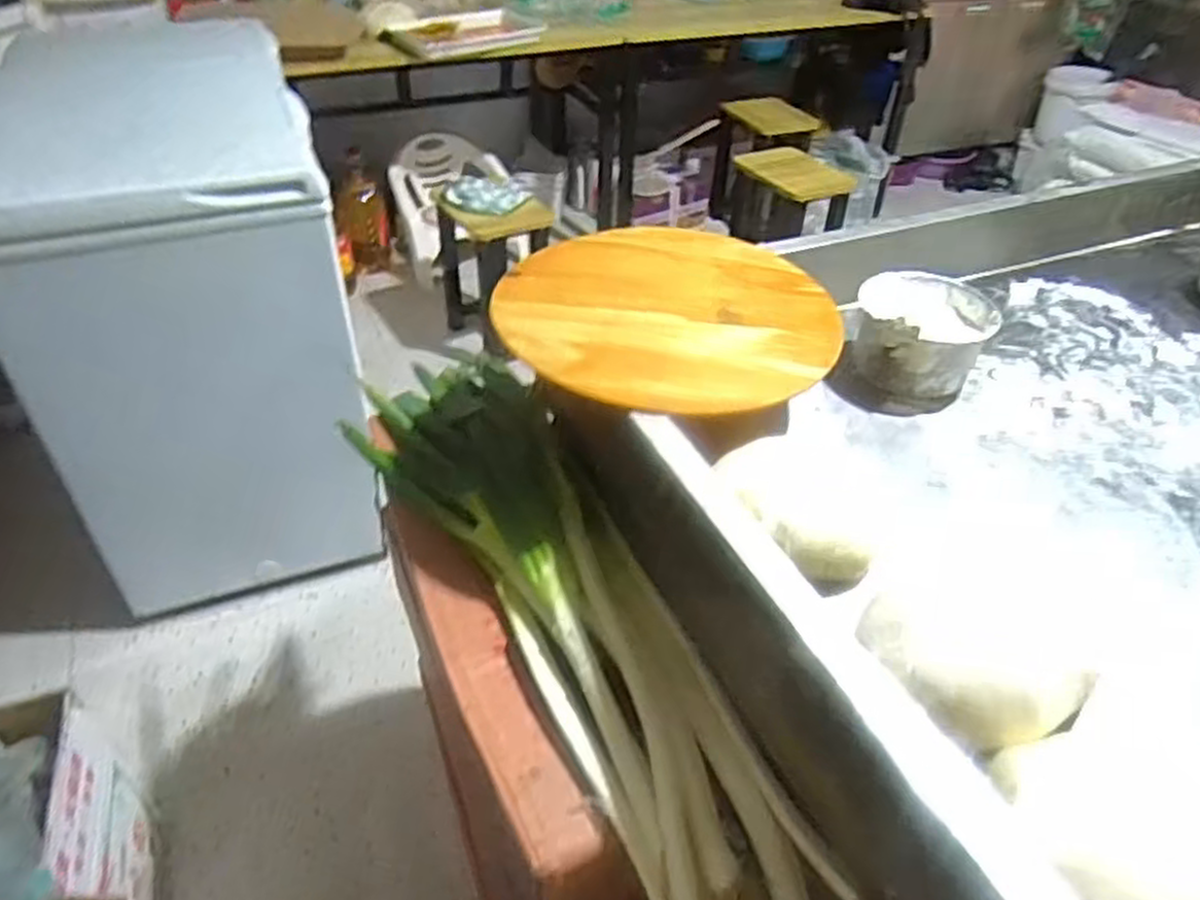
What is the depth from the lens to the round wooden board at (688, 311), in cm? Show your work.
Opposite edges: (490, 295), (845, 337)
Real size across the line of sight ~ 38.2 cm
Apparent size = sqrt((845 - 490)**2 + (337 - 295)**2) = 357 px
Focal length ~ 800 px
Depth = focal length * real size / apparent size = 800 * 38.2 / 357 = 85.6 cm
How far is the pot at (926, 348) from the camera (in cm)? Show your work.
Opposite edges: (856, 329), (999, 329)
Real size across the line of sight ~ 16.6 cm
Apparent size = 999 - 856 = 143 px
Depth = focal length * real size / apparent size = 800 * 16.6 / 143 = 92.9 cm
